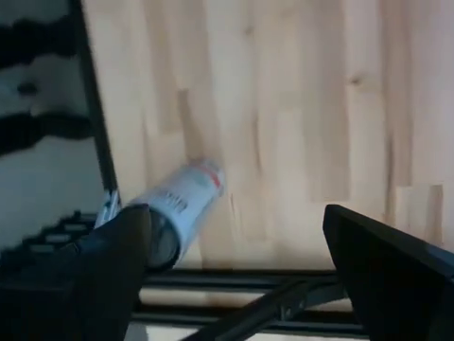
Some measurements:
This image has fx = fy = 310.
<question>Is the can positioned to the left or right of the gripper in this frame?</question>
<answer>Left</answer>
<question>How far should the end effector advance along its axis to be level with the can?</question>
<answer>11.7 cm</answer>
